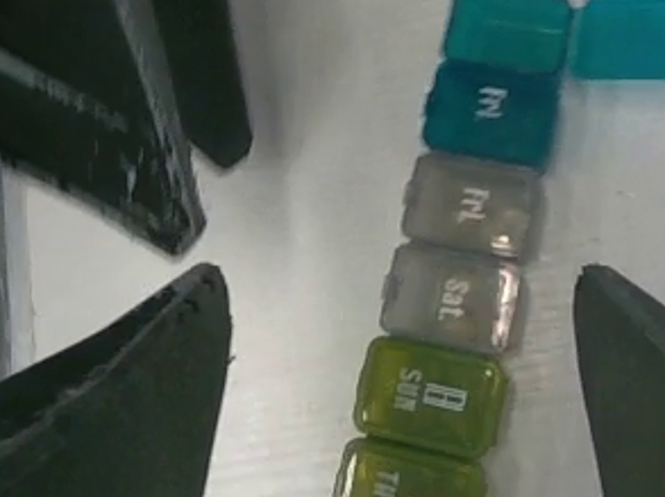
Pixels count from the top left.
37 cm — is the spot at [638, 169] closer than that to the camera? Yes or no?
Yes.
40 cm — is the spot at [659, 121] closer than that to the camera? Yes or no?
Yes.
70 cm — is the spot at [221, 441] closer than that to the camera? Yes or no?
Yes.
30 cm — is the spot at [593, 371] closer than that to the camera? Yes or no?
Yes.
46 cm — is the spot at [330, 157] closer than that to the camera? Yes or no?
Yes.
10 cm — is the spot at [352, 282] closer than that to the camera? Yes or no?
No.
